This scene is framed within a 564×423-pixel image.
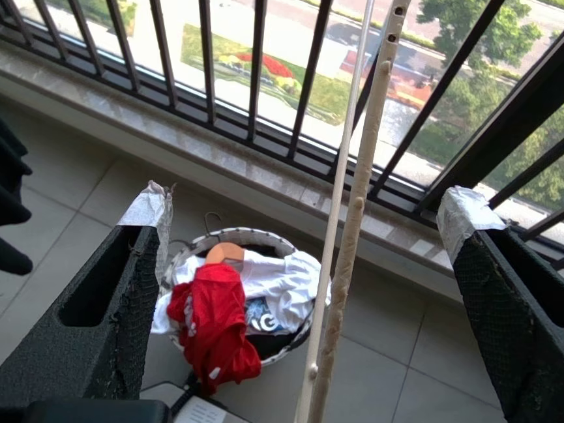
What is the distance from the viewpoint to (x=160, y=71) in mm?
1201

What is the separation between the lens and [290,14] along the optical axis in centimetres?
81.9

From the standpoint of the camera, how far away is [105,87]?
51.15 inches

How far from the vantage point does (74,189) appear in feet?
4.777

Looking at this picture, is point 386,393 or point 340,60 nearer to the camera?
point 340,60

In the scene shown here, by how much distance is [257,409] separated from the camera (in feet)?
4.020

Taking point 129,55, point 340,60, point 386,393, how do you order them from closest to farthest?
point 340,60
point 129,55
point 386,393

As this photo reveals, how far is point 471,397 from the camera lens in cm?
128.3

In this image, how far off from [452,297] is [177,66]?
106.0 cm

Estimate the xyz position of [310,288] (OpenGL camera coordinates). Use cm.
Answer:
(6.8, -18.3, -101.1)

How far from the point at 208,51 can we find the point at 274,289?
579 millimetres

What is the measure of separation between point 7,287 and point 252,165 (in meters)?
0.865

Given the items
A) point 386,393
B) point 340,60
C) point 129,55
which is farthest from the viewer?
point 386,393

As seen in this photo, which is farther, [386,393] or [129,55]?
[386,393]

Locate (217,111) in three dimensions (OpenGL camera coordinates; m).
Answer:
(-0.186, 0.288, -1.226)

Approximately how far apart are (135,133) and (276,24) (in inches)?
24.37

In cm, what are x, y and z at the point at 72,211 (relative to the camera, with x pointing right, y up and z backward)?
(-71.2, 0.0, -142.6)

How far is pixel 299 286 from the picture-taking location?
1014mm

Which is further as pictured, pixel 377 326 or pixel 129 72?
pixel 377 326

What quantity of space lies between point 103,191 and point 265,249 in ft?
2.244

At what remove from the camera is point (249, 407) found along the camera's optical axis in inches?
48.29

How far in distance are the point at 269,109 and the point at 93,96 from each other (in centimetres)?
57.3

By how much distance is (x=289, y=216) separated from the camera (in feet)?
4.299
